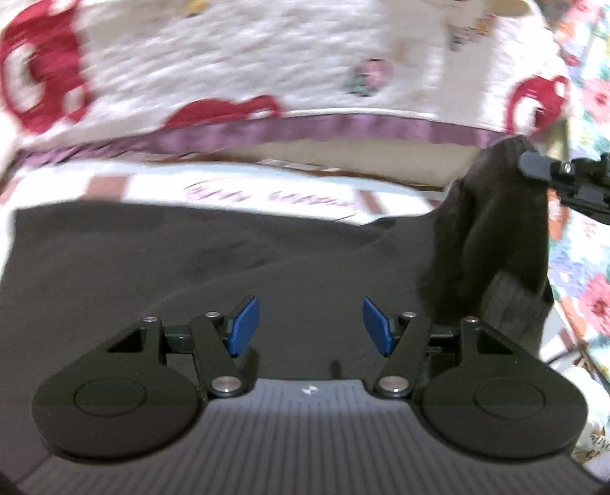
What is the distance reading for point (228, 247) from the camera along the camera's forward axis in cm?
37.2

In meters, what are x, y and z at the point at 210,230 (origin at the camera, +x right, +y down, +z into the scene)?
(-0.138, -0.015, 0.383)

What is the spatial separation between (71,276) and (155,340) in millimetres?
299

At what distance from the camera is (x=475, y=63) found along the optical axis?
401 millimetres

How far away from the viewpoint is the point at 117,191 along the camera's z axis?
1.209 ft

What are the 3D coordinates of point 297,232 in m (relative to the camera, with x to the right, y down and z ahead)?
(-0.017, -0.013, 0.428)

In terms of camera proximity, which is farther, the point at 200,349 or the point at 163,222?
the point at 163,222

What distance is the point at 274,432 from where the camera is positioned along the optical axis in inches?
1.84

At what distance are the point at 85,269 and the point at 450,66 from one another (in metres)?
0.65

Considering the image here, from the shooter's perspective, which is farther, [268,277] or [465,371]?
[268,277]

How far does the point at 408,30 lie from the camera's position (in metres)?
0.34

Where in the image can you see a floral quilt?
(587, 229)

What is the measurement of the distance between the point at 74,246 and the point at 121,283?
0.337ft

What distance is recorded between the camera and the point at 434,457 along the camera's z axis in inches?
1.47

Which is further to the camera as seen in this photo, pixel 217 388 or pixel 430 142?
pixel 430 142

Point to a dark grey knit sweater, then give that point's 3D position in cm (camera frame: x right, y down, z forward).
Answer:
[191, 259], at (-14.9, 2.3, 33.9)

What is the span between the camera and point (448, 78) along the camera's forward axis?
416 mm

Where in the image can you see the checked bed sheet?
(160, 187)

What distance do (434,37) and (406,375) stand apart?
51.4 cm

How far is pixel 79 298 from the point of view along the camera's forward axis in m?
0.24
